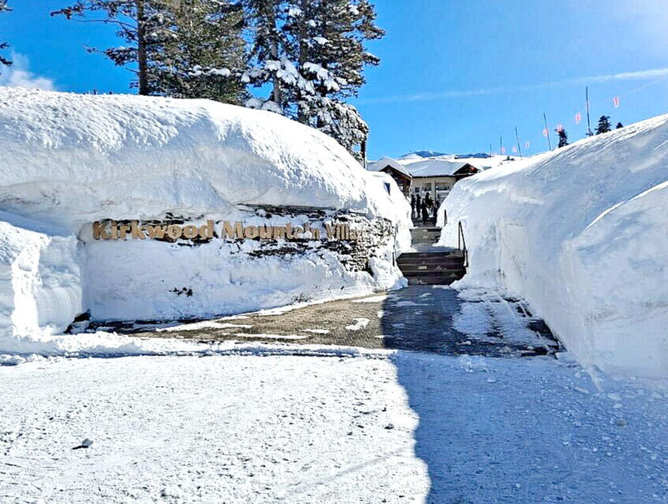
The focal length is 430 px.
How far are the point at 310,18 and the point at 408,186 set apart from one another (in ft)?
56.7

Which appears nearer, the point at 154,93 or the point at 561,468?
the point at 561,468

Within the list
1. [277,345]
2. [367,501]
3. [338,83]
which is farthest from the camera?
[338,83]

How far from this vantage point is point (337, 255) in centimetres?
973

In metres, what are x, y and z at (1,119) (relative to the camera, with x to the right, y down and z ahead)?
(-5.48, -2.18, 7.09)

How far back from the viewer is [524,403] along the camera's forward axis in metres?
3.71

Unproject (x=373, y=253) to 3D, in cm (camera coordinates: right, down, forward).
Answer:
(99, 3, 1084)

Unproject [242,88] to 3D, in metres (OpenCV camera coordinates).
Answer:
(-4.17, -7.50, 19.73)

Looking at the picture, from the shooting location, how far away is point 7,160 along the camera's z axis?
6.77m

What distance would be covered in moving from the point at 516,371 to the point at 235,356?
129 inches

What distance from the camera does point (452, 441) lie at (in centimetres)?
309

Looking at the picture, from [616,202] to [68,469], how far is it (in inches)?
239

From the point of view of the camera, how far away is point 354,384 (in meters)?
4.27

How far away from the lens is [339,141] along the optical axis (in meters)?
19.0

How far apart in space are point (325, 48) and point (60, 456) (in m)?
18.9

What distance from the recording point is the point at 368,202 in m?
10.8

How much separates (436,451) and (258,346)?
317 cm

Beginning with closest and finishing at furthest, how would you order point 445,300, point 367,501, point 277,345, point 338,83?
point 367,501 < point 277,345 < point 445,300 < point 338,83

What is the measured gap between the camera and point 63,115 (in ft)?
24.8

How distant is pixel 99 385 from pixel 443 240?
16.5m

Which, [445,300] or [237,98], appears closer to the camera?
[445,300]

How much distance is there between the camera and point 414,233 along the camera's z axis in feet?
71.9

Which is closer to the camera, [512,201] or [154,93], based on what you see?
[512,201]
